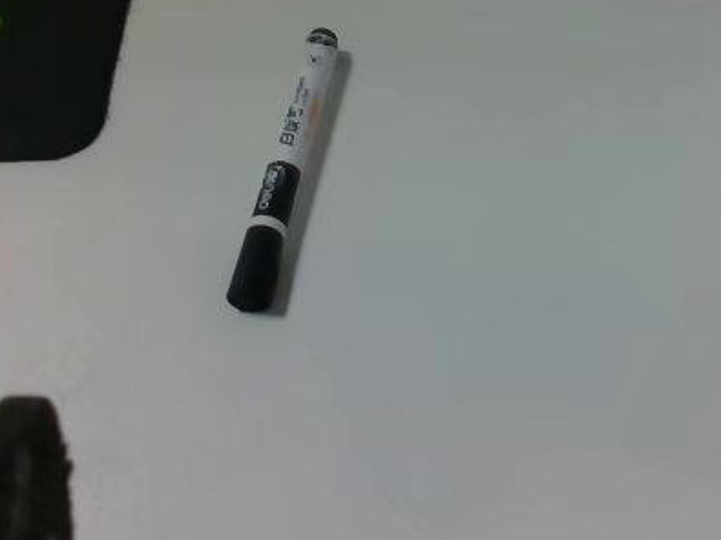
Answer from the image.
Must the jaws be moved left so they line up with the pen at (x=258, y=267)? Return a boolean.
True

Work out how far the pen is from the camera's viewpoint. No need to be exact.
16 in.

